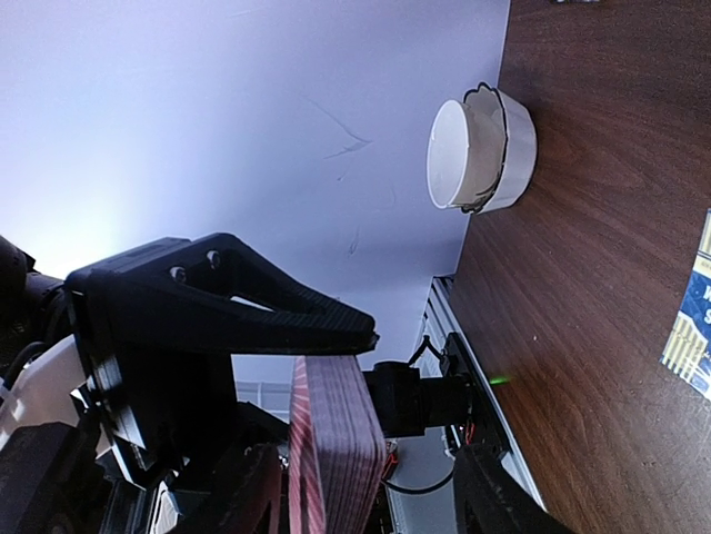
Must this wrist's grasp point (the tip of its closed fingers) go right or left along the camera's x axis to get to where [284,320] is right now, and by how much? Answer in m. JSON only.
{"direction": "left", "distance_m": 0.023}

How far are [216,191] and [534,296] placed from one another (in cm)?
42.6

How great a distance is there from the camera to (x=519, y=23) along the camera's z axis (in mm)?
337

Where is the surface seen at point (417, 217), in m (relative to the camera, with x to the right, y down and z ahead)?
(0.083, -0.069, 0.549)

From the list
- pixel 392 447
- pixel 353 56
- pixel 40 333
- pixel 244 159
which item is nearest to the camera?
pixel 40 333

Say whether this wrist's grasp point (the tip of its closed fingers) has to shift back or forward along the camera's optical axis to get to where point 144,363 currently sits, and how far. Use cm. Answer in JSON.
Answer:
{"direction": "forward", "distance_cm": 2.1}

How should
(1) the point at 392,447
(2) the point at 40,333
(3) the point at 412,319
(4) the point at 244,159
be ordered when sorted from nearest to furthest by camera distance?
(2) the point at 40,333, (4) the point at 244,159, (3) the point at 412,319, (1) the point at 392,447

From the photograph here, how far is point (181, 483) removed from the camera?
4.71 inches

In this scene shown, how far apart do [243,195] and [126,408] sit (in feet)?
1.423

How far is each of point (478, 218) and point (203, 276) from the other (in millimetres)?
400

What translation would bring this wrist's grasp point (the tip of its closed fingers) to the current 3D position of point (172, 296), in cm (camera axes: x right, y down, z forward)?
(-5.5, -4.5, 0.6)

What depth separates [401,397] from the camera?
15.45 inches

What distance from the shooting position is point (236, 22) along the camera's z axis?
15.09 inches

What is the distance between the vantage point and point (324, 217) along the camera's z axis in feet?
1.759

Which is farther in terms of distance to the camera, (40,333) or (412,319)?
(412,319)

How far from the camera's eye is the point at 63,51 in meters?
0.351

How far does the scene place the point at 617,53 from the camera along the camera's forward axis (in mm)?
208

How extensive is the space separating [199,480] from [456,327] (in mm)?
443

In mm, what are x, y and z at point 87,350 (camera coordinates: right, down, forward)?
(-96, 30, 106)

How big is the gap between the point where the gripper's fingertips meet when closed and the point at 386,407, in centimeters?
31.0

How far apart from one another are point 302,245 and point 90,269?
45.7 centimetres

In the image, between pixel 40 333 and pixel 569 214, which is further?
pixel 569 214

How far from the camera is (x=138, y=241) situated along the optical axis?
1.714ft

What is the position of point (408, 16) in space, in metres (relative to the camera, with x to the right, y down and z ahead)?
(0.059, -0.309, 0.398)

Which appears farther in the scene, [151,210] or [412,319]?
[412,319]

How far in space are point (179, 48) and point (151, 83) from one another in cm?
6.1

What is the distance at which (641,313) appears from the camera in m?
0.203
